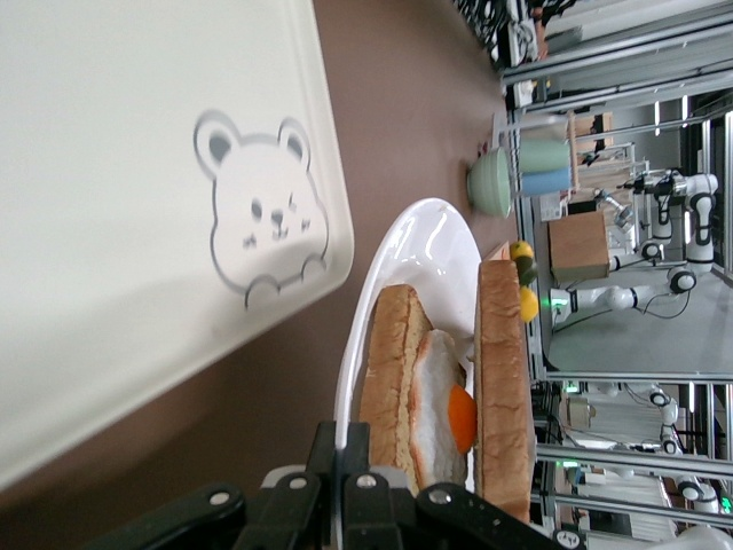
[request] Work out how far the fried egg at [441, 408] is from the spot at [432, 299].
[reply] 2.8 inches
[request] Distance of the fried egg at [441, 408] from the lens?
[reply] 7.6 inches
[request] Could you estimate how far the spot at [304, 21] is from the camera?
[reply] 11.7 inches
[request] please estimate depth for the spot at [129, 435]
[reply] 6.7 inches
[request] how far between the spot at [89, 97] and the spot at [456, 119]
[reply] 24.6 inches
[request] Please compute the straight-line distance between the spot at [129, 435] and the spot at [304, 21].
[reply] 10.7 inches
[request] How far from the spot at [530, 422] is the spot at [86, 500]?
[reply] 6.9 inches
